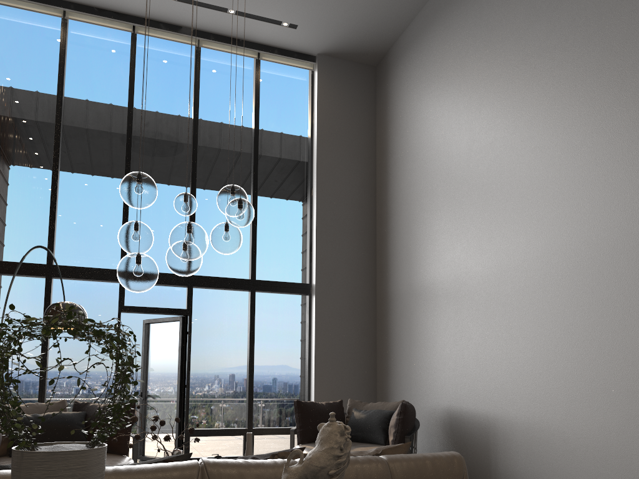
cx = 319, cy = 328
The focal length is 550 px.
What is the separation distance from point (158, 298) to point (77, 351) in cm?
120

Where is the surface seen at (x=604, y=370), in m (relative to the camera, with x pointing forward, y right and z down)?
(4.17, 2.18, 0.32)

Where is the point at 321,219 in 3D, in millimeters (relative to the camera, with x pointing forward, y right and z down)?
(7867, 22, -1573)

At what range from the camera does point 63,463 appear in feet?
4.17

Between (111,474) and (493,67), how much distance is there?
5.62 m

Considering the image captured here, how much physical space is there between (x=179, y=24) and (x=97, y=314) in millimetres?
4109

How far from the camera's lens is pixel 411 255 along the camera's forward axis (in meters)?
7.10

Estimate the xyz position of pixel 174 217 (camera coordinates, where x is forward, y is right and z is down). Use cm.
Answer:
(743, -197, -151)

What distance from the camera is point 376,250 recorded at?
8.12 meters

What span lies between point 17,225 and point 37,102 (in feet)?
5.35

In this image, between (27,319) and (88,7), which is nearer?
(27,319)

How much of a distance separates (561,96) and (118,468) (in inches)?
187

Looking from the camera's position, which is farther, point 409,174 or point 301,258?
point 301,258

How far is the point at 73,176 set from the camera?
23.1ft

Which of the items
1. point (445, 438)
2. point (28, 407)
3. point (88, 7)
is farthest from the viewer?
point (88, 7)

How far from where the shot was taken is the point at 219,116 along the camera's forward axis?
779 centimetres

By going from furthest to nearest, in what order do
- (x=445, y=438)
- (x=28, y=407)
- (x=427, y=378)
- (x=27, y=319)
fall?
(x=427, y=378)
(x=445, y=438)
(x=28, y=407)
(x=27, y=319)

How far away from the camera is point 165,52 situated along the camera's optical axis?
7607 mm

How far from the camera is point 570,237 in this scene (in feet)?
14.9

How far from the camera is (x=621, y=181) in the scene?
4.10 meters

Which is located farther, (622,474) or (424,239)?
(424,239)

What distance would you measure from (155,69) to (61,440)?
525cm

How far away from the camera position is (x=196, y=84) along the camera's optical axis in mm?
7603
